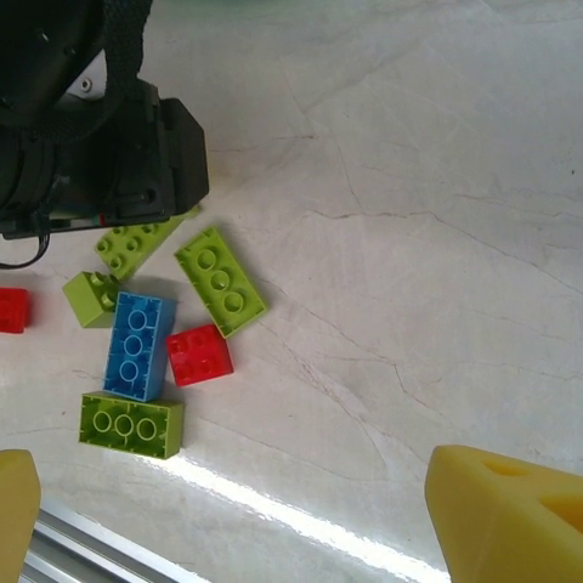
the lime green lego located at (115, 424) width estimate = 1.2 inches
distance from camera to the lime green lego located at (115, 424) = 11.7 inches
